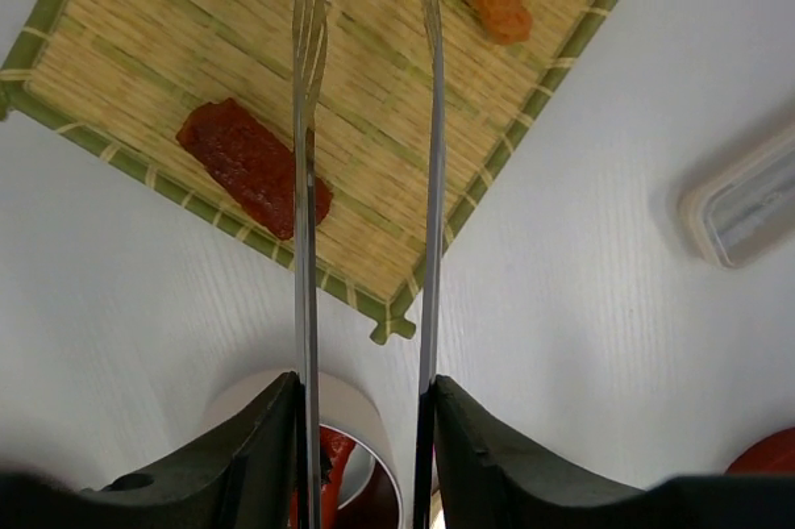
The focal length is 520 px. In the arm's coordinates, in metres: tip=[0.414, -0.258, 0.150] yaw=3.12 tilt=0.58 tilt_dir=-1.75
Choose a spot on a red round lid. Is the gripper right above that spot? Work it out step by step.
Red round lid: at (773, 454)
Going straight down, the gripper lands at: (348, 292)
Offset right in the image ≈ 0.271 m
Offset up in the image ≈ -0.110 m
Image right, in the arm's axes = (cos(yaw), sin(yaw)) = (cos(3.12), sin(3.12)) = (-1.000, 0.022)
Image up, in the arm's axes = (-sin(yaw), cos(yaw)) = (-0.022, -1.000)
Move = offset right × image right + offset up × image up = 0.271 × (-1.000, 0.022) + (-0.110) × (-0.022, -1.000) = (-0.269, 0.116) m
New position = tip + move = (0.414, -0.258) + (-0.269, 0.116) = (0.145, -0.142) m
Distance to move = √((-0.269)² + 0.116²) = 0.293 m
Lined up (within 0.02 m)? 0.293 ≥ 0.02, so no
